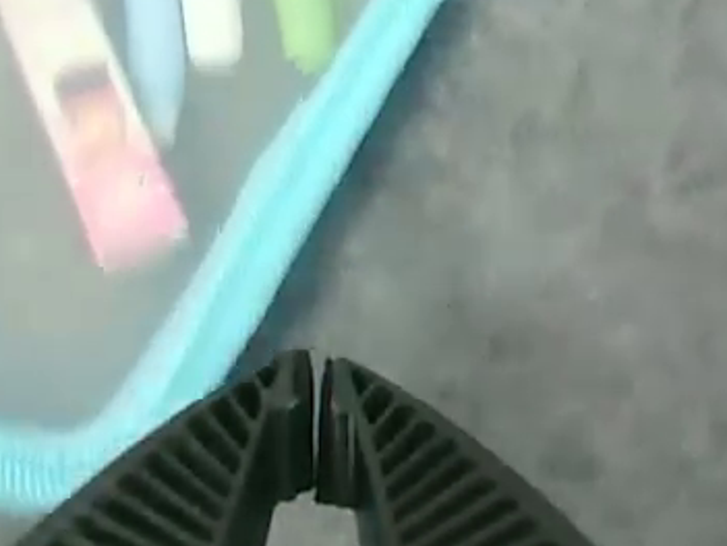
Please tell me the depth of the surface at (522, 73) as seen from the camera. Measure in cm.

19.7 cm from the camera.

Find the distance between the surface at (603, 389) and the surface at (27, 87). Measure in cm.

They're about 12.8 cm apart.

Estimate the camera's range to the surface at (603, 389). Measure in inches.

Roughly 7.2 in from the viewpoint.

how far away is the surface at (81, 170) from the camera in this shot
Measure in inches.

Depth: 7.2 in.

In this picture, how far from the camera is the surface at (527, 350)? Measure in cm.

18.4 cm.

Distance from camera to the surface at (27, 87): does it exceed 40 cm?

nope

